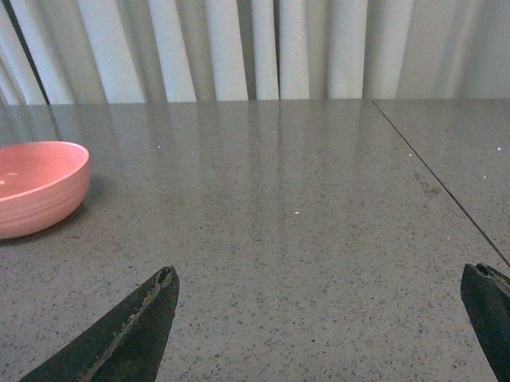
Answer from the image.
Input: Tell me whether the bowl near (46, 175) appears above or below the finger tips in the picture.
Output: The bowl near (46, 175) appears above the finger tips in the picture.
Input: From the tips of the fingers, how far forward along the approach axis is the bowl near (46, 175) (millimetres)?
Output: Around 272 mm forward.
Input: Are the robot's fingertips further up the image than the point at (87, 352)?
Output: Yes.
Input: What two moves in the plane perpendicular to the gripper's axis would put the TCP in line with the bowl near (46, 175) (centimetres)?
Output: You'd move 27.3 cm left and 10.6 cm down.
